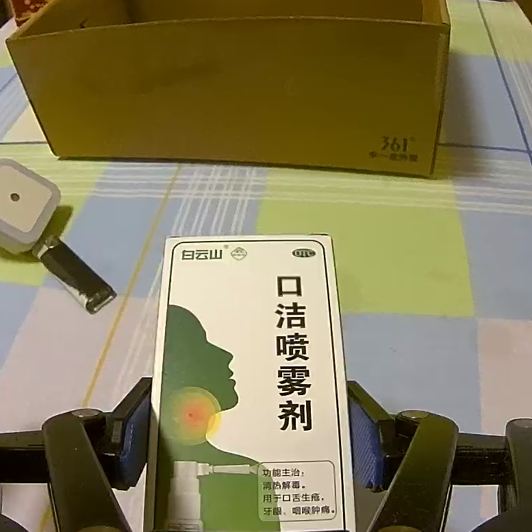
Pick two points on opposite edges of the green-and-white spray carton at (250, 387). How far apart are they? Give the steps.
Actual size ≈ 4.9 cm
Opposite edges: (151, 390), (346, 386)
Size in the image = √((346 - 151)² + (390 - 386)²) = 195 px
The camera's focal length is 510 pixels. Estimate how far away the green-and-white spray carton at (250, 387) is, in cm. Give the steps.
Depth = focal length · actual size / size in the image = 510 · 4.9 / 195 = 12.8 cm
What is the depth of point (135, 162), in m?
0.431
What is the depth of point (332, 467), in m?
0.114
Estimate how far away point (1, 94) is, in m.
0.556
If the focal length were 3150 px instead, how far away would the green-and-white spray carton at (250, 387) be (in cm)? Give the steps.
Depth = focal length · actual size / size in the image = 3150 · 4.9 / 195 = 79.2 cm
